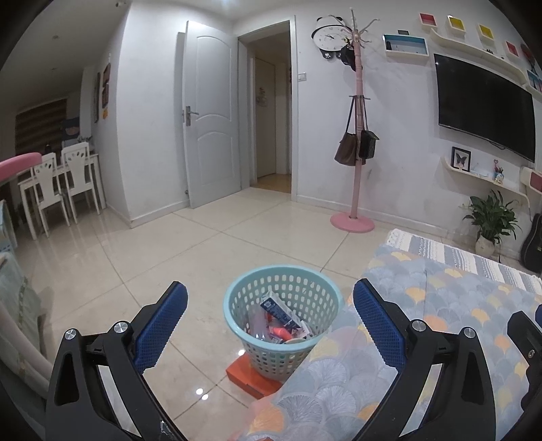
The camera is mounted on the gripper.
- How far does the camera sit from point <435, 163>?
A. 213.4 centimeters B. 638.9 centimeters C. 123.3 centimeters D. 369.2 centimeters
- C
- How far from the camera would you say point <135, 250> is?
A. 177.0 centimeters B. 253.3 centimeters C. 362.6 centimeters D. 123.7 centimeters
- D
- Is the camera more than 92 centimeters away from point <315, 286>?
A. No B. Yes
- A
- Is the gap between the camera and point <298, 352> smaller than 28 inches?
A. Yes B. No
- A
